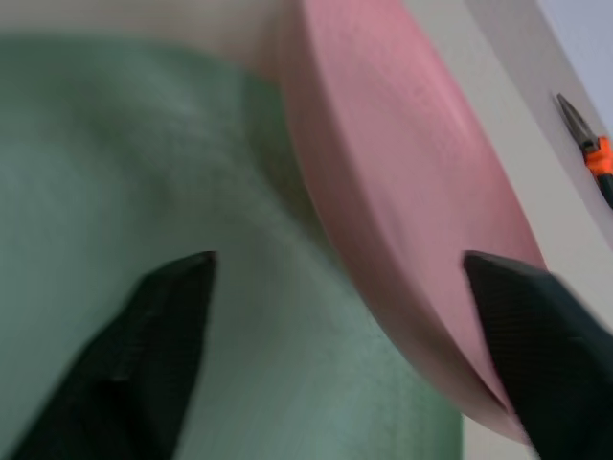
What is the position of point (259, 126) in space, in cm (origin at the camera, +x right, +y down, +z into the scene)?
(-1.8, -3.9, 14.1)

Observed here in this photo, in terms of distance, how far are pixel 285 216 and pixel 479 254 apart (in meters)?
0.069

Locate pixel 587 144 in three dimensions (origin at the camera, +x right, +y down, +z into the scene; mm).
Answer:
(319, -99, 425)

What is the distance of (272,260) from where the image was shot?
0.131 meters

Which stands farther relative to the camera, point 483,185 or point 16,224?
point 483,185

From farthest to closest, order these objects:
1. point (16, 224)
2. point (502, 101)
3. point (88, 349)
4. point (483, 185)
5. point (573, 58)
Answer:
point (573, 58), point (502, 101), point (483, 185), point (16, 224), point (88, 349)

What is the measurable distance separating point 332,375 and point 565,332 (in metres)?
0.082

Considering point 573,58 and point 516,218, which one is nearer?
point 516,218

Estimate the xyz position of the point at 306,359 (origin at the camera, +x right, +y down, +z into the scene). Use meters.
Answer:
(0.000, 0.043, 0.127)

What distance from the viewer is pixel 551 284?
74 millimetres

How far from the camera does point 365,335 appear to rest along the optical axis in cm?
14.4

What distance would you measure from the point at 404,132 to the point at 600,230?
1.072 ft

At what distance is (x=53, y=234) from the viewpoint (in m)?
0.094

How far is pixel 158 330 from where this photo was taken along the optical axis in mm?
65

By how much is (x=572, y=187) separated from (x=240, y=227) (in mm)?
381

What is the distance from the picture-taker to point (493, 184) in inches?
8.87

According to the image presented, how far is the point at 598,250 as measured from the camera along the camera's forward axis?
0.367 metres

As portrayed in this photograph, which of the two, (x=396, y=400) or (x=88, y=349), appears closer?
(x=88, y=349)

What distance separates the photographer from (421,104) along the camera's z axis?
0.205 m

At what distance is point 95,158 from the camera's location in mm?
104

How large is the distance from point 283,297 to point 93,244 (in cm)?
6.0

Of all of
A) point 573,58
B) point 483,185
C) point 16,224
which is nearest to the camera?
point 16,224
